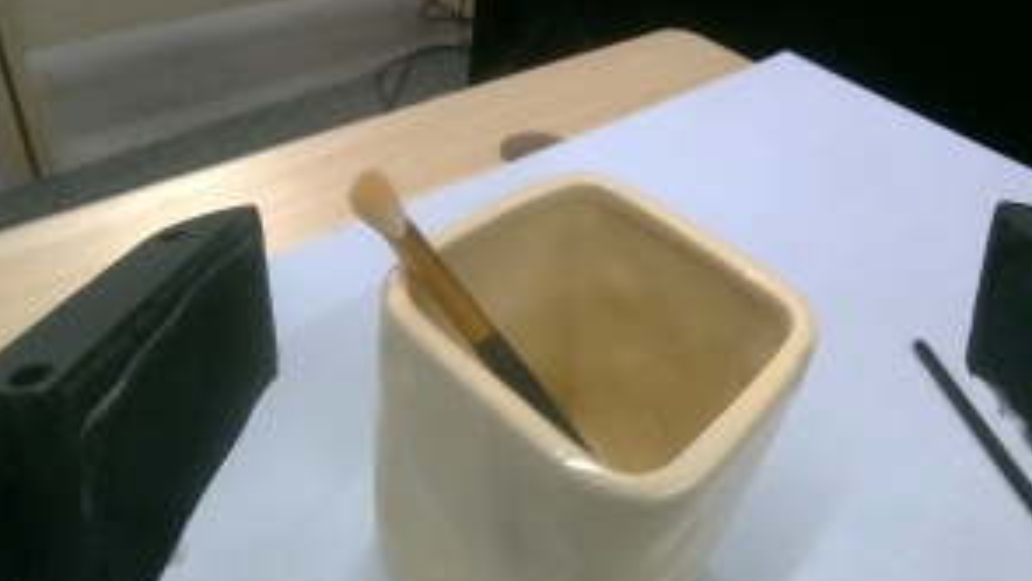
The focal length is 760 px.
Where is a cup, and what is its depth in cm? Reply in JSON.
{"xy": [659, 330], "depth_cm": 22.0}
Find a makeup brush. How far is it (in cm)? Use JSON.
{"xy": [376, 197], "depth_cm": 15.8}
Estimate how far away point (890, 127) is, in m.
0.515
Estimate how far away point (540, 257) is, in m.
0.217
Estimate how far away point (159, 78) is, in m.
1.538
